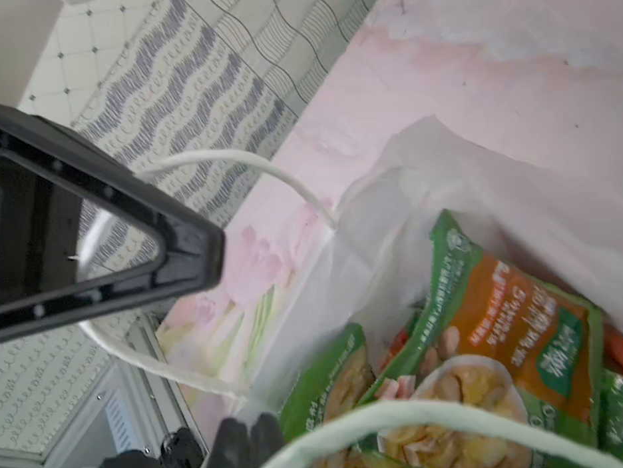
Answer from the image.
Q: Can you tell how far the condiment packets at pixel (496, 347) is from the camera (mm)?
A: 296
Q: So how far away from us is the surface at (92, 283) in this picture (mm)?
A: 114
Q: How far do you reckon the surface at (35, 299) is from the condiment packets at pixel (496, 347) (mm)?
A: 262
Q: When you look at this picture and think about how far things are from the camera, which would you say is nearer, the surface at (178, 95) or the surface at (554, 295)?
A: surface at (554, 295)
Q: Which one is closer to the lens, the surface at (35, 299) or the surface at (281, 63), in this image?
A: surface at (35, 299)
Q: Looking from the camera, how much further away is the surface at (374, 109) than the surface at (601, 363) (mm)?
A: 295
